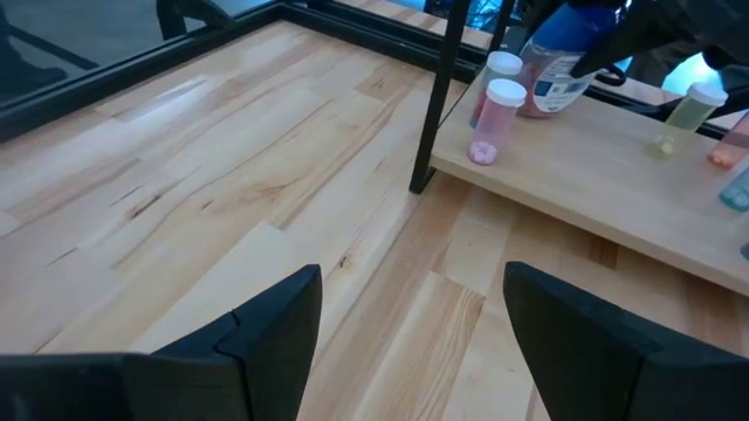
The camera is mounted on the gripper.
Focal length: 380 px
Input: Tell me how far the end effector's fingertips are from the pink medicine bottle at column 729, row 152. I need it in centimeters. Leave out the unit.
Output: 38.6
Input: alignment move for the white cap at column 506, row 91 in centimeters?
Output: 7.7 to the right and 4.6 up
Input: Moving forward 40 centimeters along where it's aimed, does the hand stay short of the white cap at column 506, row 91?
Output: nope
